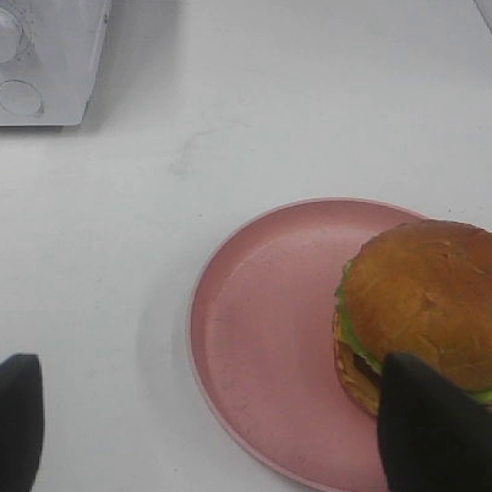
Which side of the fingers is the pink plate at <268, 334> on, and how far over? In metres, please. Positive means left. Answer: -0.042
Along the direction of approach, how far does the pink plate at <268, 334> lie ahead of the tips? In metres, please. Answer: 0.247
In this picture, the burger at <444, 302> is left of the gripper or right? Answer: right
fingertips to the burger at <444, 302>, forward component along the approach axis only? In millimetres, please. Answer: 153
